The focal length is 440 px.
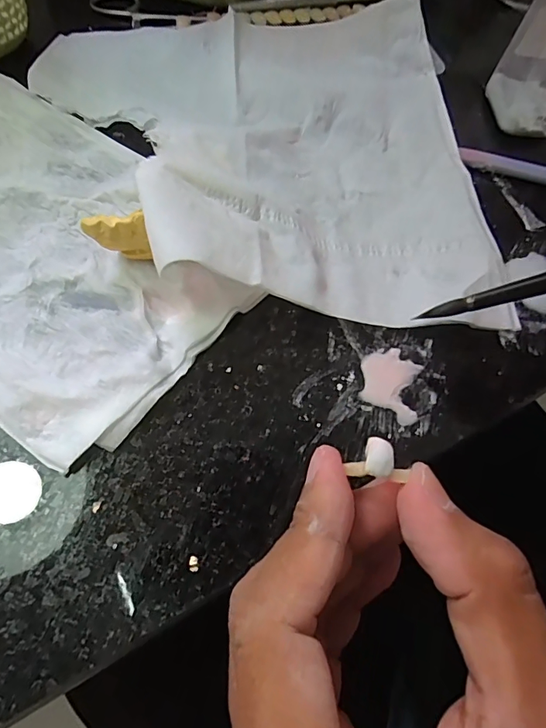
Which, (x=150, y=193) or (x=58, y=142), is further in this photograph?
(x=58, y=142)

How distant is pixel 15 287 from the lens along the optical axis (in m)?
0.147

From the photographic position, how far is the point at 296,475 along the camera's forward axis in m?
0.135

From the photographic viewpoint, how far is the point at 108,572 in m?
0.117

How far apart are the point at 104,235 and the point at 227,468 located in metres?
0.086

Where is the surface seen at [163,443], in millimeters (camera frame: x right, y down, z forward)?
(-34, 24, 134)

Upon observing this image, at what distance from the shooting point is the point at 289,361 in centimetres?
15.2

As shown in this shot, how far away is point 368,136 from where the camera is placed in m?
0.201

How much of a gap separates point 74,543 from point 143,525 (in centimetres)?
1.9

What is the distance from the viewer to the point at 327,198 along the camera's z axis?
182 mm

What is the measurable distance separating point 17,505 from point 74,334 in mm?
55

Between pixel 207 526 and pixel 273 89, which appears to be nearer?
pixel 207 526

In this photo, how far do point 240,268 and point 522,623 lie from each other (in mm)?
109

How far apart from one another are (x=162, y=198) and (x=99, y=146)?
7.9 cm

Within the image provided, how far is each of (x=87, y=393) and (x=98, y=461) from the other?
0.021m

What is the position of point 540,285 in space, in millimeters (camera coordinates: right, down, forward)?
(74, -23, 131)

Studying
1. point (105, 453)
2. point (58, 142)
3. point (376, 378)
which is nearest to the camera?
point (105, 453)

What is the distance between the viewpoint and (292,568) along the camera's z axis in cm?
9.9

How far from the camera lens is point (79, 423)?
0.129 meters

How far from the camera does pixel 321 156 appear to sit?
19.6 cm

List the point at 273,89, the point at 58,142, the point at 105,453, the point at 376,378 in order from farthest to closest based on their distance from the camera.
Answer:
the point at 273,89
the point at 58,142
the point at 376,378
the point at 105,453

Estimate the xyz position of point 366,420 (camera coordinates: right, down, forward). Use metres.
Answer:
(0.029, 0.017, 0.146)

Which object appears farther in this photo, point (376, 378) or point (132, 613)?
point (376, 378)
